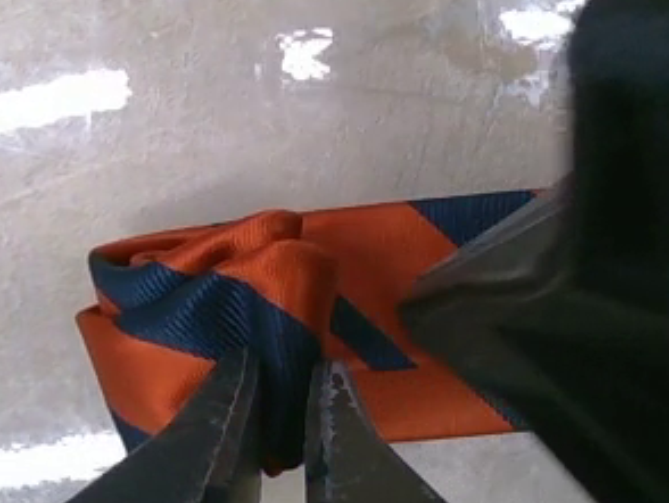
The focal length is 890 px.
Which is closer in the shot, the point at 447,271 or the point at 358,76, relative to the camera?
the point at 447,271

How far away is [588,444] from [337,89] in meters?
0.09

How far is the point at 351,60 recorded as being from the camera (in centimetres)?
18.6

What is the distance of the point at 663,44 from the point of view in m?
0.06

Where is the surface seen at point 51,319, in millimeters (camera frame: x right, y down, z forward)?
(-60, 14, 189)

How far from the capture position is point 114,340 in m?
0.16

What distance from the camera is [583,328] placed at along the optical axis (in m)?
0.11

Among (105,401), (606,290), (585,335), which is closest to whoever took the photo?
(606,290)

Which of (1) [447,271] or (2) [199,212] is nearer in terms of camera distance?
(1) [447,271]

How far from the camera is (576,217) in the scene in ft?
0.27

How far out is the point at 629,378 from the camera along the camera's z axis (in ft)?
0.40

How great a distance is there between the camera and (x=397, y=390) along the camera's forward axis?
0.608ft

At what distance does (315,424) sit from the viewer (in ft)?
0.39

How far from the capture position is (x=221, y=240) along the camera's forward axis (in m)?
0.15

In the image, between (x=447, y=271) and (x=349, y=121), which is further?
(x=349, y=121)

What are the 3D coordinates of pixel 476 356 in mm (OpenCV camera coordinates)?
(24, 18, 151)

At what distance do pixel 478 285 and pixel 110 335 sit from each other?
0.228 ft

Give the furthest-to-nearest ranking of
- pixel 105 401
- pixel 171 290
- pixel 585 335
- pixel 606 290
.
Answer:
pixel 105 401 → pixel 171 290 → pixel 585 335 → pixel 606 290

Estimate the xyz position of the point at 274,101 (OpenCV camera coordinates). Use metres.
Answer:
(-0.013, -0.032, 0.186)

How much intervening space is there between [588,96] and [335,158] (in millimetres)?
124

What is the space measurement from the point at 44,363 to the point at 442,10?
0.370ft

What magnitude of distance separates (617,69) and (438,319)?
0.09 metres

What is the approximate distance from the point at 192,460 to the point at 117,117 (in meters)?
0.10
